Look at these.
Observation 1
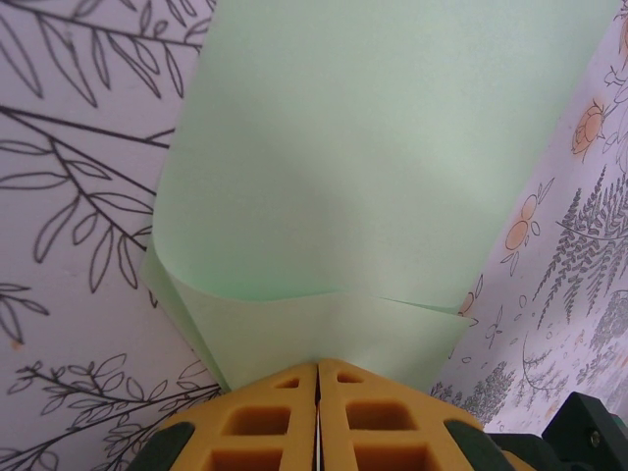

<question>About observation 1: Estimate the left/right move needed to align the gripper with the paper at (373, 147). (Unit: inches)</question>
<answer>Looks like 0.4 inches to the right.</answer>
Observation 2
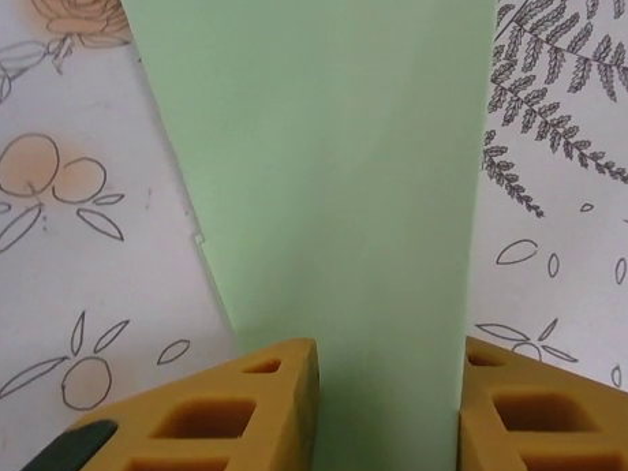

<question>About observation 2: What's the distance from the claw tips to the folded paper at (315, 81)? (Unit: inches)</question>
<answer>It measures 2.2 inches.</answer>
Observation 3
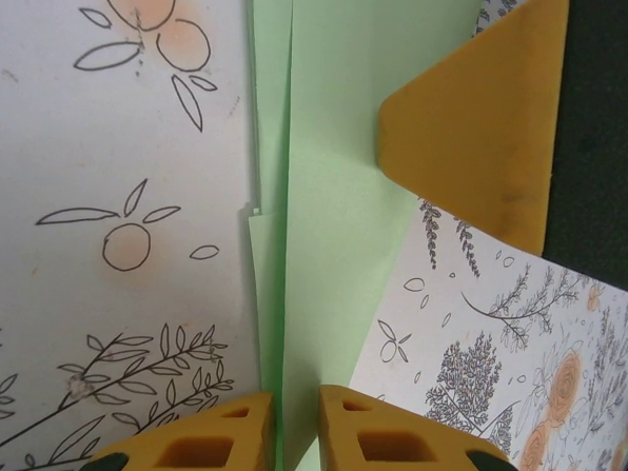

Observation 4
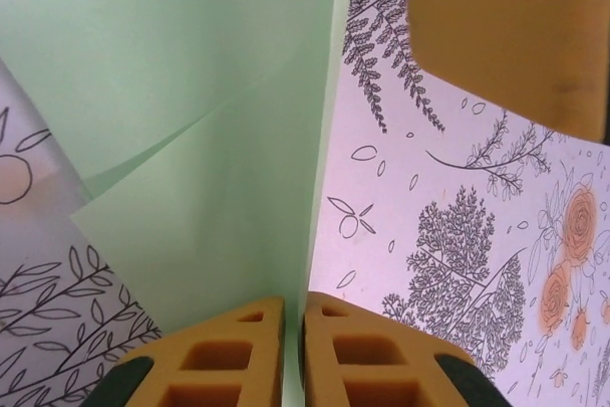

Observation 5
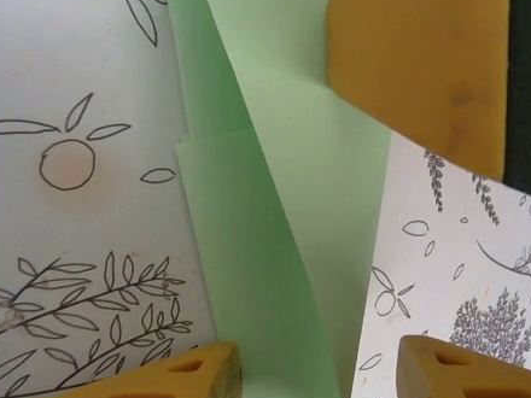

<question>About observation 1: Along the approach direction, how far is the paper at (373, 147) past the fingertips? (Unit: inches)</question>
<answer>Approx. 0.3 inches.</answer>
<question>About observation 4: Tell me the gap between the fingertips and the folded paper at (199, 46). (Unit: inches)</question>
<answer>About 2.5 inches straight-line.</answer>
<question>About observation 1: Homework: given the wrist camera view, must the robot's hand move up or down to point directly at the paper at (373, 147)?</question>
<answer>It's up.</answer>
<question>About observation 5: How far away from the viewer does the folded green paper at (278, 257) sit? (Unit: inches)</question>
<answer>The camera is 3.6 inches from the folded green paper at (278, 257).</answer>
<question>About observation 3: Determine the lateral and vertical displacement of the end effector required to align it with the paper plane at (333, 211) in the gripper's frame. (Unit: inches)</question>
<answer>0.3 inches to the right and 1.6 inches up should do it.</answer>
